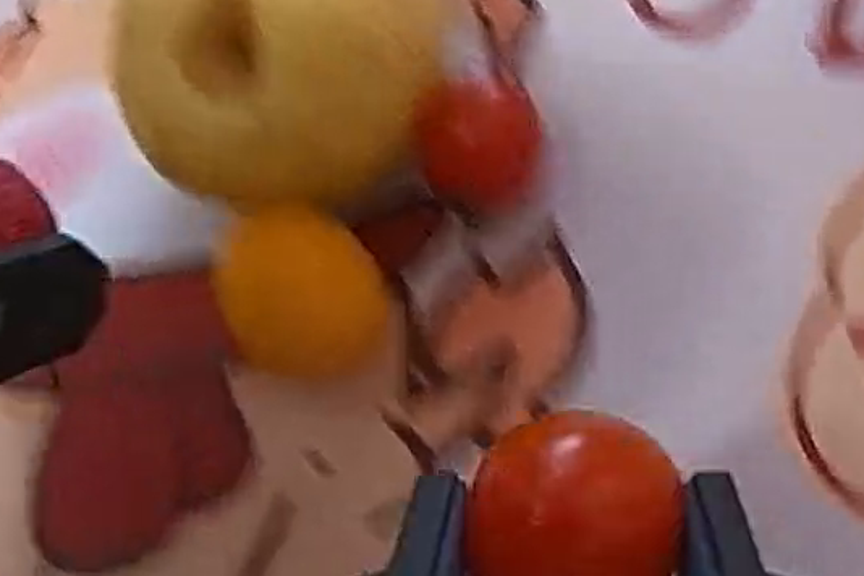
When packing a bag, which of the cherry tomato at <473, 127> or the yellow apple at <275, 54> is the bulkier item to fit in?
Answer:
The yellow apple.
In an unmirrored copy of the camera image, which side of the cherry tomato at <473, 127> would the yellow apple appear on: left or right?
Answer:
Left.
Splitting the picture with one vertical line so the cherry tomato at <473, 127> and the yellow apple land on different sides, which side gets the cherry tomato at <473, 127>: left or right?
Answer:
Right.
Suppose a gap were cut just big enough for the yellow apple to drop through. Could the cherry tomato at <473, 127> be dropped through it?
Answer:
Yes.
A robot ignoring depth compares the image sizes of the yellow apple and the orange-red tomato at <571, 528>. Would it overestimate or underestimate the true size of the yellow apple relative to the orange-red tomato at <571, 528>?
Answer:
Underestimate.
If the yellow apple and the orange-red tomato at <571, 528> were towed in a line straight toward the camera, would the orange-red tomato at <571, 528> be in front?
Answer:
Yes.
